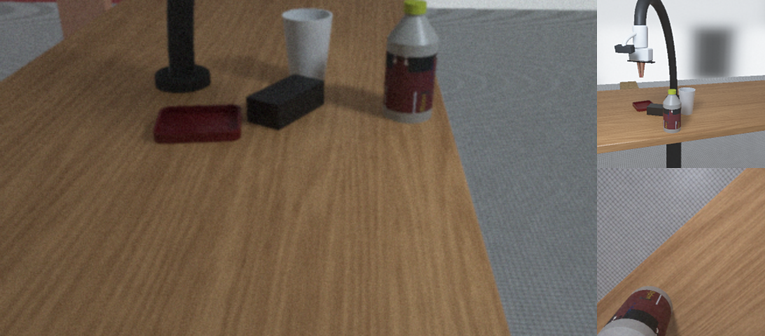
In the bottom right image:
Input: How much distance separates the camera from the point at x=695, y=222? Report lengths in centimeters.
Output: 30.8
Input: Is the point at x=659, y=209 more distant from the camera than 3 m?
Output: no
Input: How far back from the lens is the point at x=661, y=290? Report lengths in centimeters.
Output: 33.4
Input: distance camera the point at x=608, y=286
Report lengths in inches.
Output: 53.1
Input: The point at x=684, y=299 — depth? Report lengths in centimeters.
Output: 33.5
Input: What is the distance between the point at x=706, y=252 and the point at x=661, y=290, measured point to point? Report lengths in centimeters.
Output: 8.9
